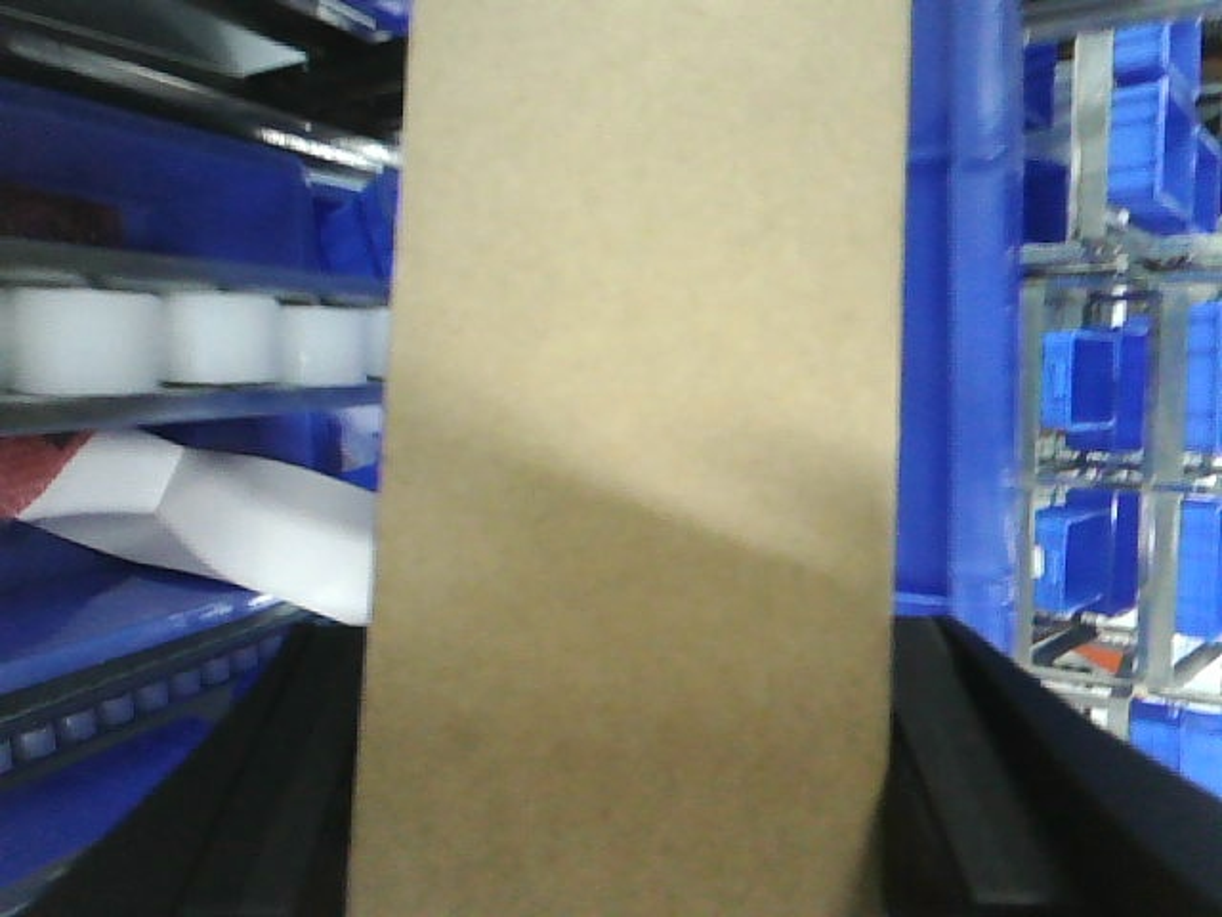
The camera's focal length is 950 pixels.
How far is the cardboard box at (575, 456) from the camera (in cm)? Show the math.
Actual size ≈ 5.0 cm
Endpoints: (386, 449), (895, 468)
Apparent size = √((895 - 386)² + (468 - 449)²) = 509 px
Distance from the camera = focal length · actual size / apparent size = 950 · 5.0 / 509 = 9.3 cm
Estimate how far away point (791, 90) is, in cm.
9.5
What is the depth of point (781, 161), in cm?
9.4
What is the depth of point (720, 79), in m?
0.095
